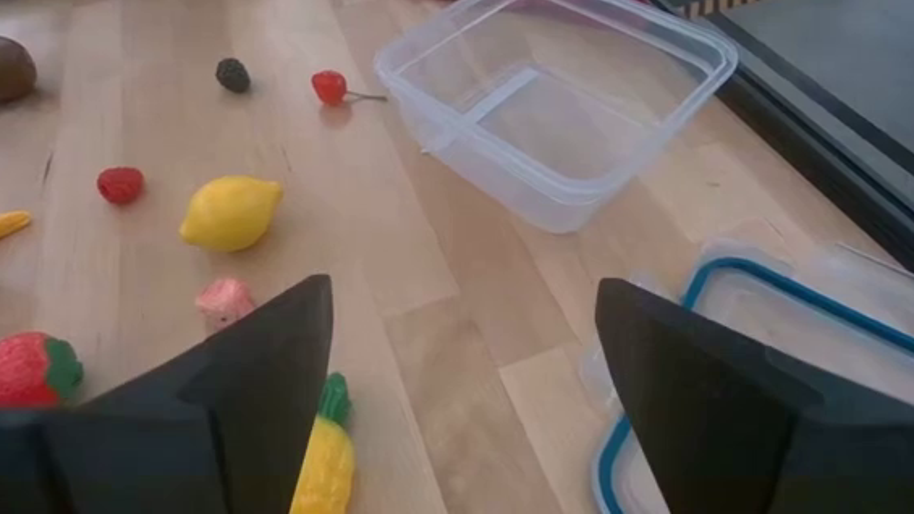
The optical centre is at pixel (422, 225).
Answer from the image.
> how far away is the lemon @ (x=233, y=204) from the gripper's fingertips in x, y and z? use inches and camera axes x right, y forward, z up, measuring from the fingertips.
[-4.6, 7.4, 1.0]
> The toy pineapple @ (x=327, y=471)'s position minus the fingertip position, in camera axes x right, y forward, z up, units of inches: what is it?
[-1.9, 4.0, -3.3]
